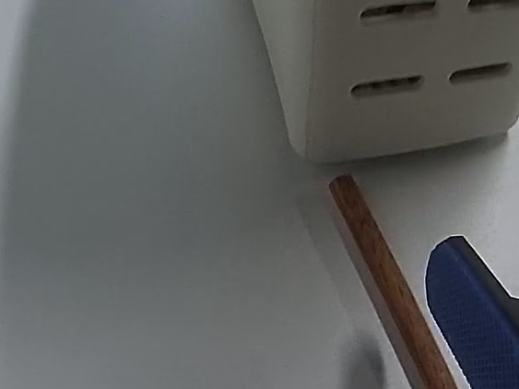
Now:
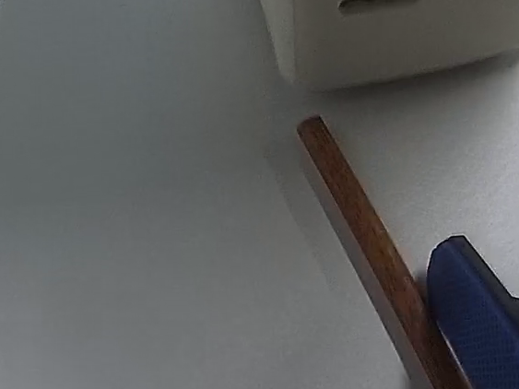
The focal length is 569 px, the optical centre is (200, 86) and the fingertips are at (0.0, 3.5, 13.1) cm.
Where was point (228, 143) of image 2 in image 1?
[242, 204]
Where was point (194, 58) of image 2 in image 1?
[212, 125]
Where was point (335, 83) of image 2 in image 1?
[341, 156]
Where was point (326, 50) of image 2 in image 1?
[335, 127]
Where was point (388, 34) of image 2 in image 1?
[390, 116]
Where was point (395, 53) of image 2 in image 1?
[396, 132]
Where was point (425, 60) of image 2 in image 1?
[420, 140]
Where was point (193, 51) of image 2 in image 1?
[211, 118]
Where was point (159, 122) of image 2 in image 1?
[178, 181]
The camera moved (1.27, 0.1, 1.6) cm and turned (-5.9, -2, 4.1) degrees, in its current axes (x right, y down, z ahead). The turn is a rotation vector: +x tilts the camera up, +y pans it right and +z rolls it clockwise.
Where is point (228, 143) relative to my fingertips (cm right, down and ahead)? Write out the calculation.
Same point in image 1: (242, 204)
Lens distortion: small
With the camera's turn undone = (242, 204) rotated by (5.9, 2, -4.1) degrees = (267, 140)
Shift in x = 267 - 228 = 39 px
Pixels from centre = 267 - 200 = 67 px
Depth = (focal length · move right - pixels from centre · move ahead) / shift = (569 · 1.27 - 67 · 1.6) / 39 = (722.63 - 107.2) / 39 = 615.43 / 39 = 15.8 cm
Right of the camera = (x - centre x) · depth / focal length = (228 - 200) · 15.8 / 569 = 0.8 cm
Down from the camera = (y - centre y) · depth / focal length = (143 - 86) · 15.8 / 569 = 1.6 cm
Offset = (right, down, depth) - fingertips = (0.8, 1.6, 15.8) - (0.0, 3.5, 13.1) = (0.8, -1.9, 2.7) cm
Between the fingers? no
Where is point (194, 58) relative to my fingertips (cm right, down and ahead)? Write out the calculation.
Same point in image 1: (212, 125)
Lens distortion: small
With the camera's turn undone = (212, 125) rotated by (5.9, 2, -4.1) degrees = (233, 65)
Shift in x = 233 - 194 = 39 px
Pixels from centre = 233 - 200 = 33 px
Depth = (focal length · move right - pixels from centre · move ahead) / shift = (569 · 1.27 - 33 · 1.6) / 39 = (722.63 - 52.8) / 39 = 669.83 / 39 = 17.2 cm
Right of the camera = (x - centre x) · depth / focal length = (194 - 200) · 17.2 / 569 = -0.2 cm
Down from the camera = (y - centre y) · depth / focal length = (58 - 86) · 17.2 / 569 = -0.8 cm
Offset = (right, down, depth) - fingertips = (-0.2, -0.8, 17.2) - (0.0, 3.5, 13.1) = (-0.2, -4.3, 4.1) cm
Between the fingers? no
